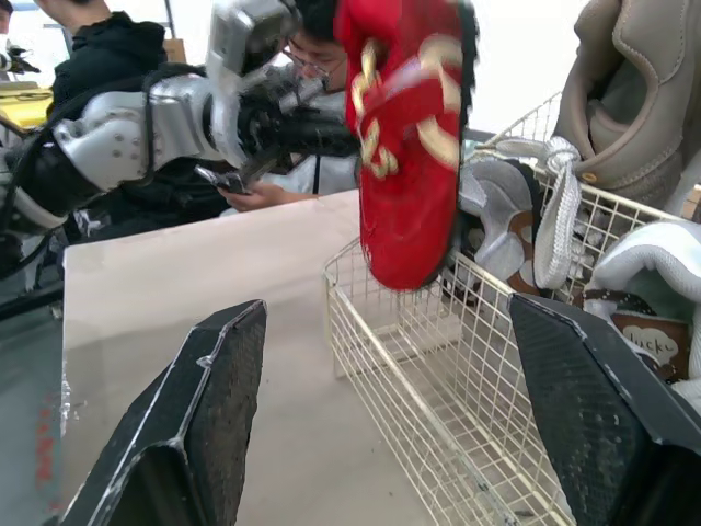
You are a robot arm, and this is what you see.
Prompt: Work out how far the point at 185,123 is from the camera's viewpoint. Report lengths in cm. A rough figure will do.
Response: Roughly 32 centimetres from the viewpoint.

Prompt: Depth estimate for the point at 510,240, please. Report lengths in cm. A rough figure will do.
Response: It's roughly 25 centimetres from the lens.

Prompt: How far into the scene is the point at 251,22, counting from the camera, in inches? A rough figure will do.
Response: I'd estimate 9 inches.

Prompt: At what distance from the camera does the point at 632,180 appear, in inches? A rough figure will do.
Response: About 9 inches from the camera.

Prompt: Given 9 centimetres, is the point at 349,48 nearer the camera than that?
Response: no

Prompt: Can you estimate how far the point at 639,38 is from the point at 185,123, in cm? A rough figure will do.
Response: I'd say 29 centimetres.

